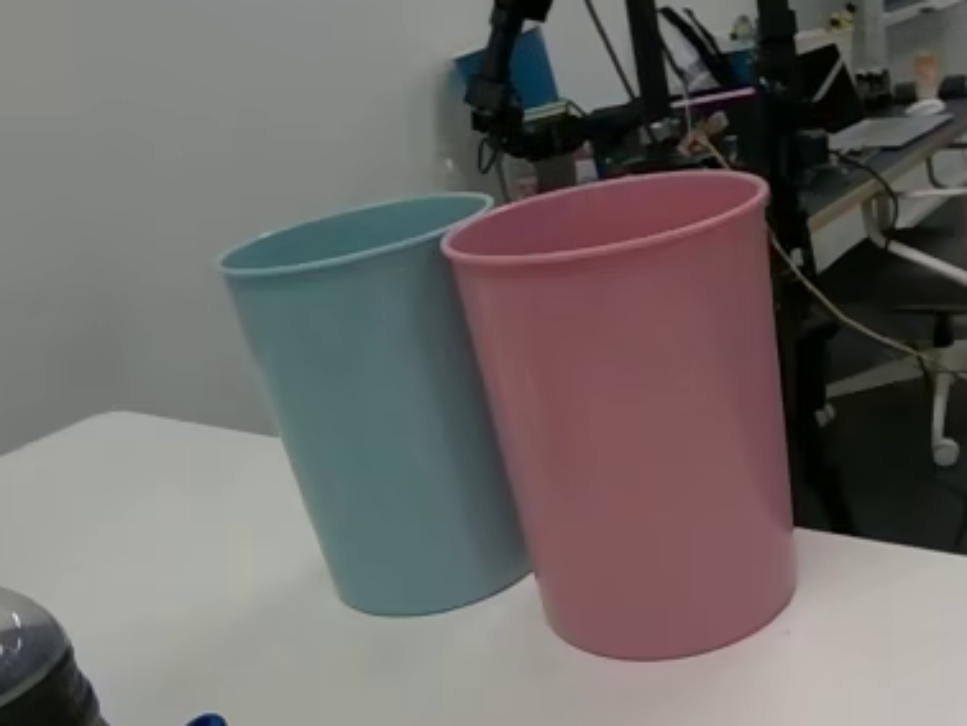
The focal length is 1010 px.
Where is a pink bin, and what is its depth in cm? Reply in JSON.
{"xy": [633, 387], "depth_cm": 45.9}
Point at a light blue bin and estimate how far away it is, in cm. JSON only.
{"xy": [369, 371], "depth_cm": 54.3}
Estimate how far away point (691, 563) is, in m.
0.50
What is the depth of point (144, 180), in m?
1.64
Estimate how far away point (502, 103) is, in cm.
117.3
